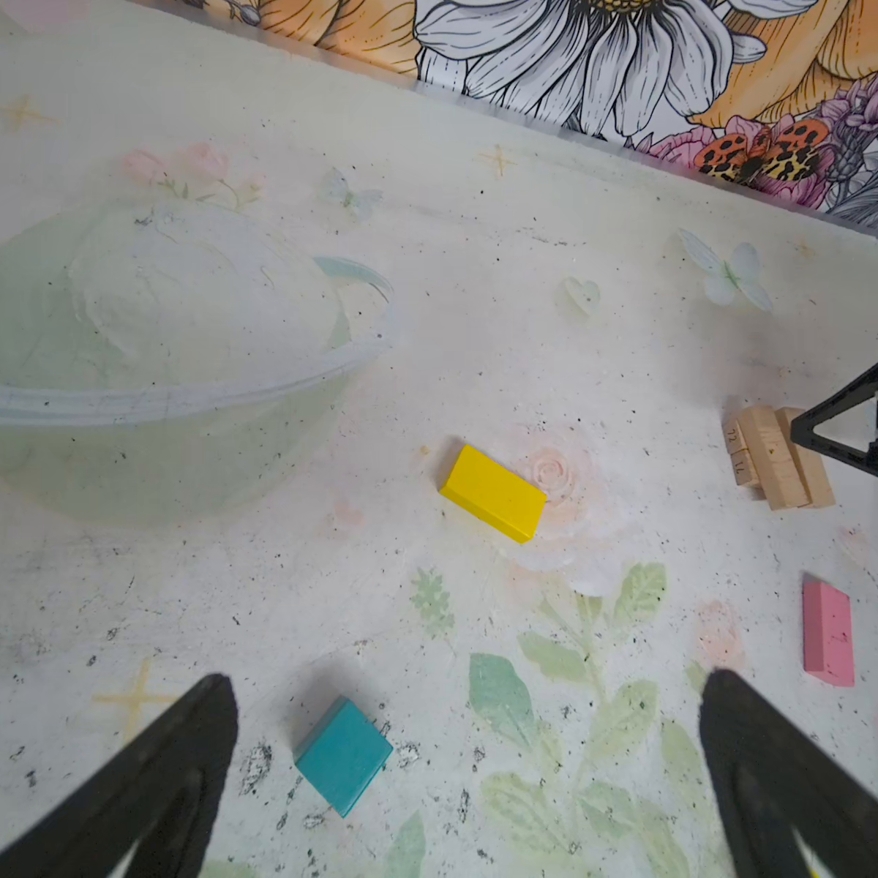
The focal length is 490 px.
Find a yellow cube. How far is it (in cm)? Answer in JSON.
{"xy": [482, 486], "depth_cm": 29.6}
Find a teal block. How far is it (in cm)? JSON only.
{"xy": [340, 757], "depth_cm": 21.0}
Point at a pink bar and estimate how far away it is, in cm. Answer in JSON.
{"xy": [828, 656], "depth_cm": 34.0}
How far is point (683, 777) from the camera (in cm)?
28.9
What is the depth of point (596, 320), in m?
0.403
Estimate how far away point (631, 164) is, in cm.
49.9
